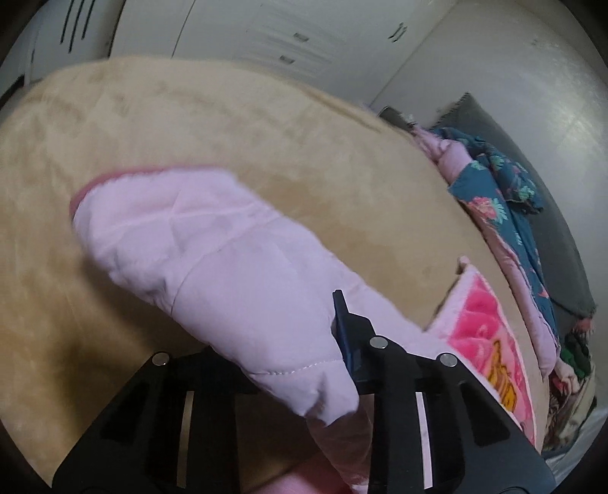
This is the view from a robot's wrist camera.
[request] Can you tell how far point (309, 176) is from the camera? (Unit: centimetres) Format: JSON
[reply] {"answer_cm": 31.2}
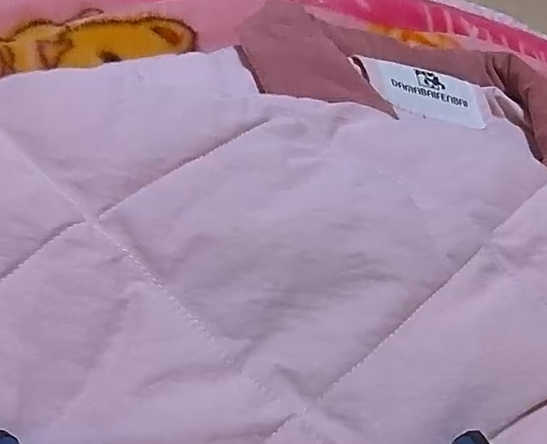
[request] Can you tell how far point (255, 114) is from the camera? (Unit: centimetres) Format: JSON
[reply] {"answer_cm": 15.3}
